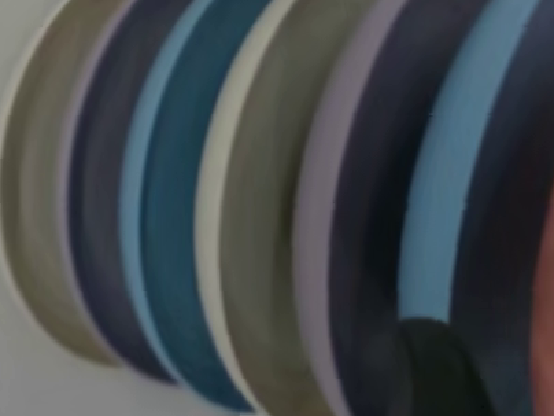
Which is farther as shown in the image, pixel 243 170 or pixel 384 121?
pixel 243 170

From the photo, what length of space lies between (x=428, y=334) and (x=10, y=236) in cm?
30.4

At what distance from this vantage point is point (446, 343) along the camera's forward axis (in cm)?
11.8

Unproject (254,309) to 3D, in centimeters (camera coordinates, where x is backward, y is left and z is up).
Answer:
(-29.9, 0.8, -3.6)

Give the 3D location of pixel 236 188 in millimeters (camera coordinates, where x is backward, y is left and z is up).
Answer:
(-286, 14, 7)

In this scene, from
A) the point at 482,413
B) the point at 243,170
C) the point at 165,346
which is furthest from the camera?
the point at 165,346

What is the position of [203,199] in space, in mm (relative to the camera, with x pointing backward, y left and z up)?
(-291, 26, 3)

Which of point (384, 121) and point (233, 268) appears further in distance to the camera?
point (233, 268)

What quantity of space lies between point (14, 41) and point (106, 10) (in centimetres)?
5.3

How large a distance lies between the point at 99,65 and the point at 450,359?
252 millimetres

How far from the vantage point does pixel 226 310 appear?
0.293 m

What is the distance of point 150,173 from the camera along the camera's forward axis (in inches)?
11.99

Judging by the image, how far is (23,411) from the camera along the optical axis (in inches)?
17.39

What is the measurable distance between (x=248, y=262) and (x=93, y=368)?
0.209m

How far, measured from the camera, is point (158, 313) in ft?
1.037

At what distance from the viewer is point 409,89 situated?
0.860 ft

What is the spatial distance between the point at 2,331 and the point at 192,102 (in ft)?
0.621

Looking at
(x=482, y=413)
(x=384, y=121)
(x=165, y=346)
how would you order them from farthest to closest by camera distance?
1. (x=165, y=346)
2. (x=384, y=121)
3. (x=482, y=413)

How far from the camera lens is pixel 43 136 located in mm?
379

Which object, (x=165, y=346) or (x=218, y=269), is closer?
(x=218, y=269)

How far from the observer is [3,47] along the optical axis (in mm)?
396

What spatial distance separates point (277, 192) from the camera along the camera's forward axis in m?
0.296

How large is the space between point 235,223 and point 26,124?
5.68 inches
